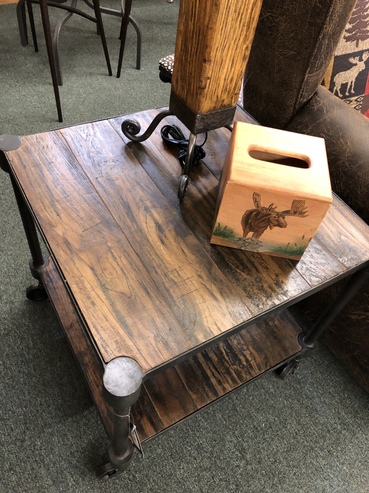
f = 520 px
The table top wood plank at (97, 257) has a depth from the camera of 77 cm.
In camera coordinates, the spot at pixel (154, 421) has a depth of 88 cm.
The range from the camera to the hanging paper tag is 83 cm.
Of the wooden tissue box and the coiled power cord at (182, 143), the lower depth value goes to the wooden tissue box.
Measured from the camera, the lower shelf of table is 96 cm away.
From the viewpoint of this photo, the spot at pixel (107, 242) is 79 cm away.
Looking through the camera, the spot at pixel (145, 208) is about 84 cm away.
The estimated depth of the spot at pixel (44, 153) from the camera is 90 cm.
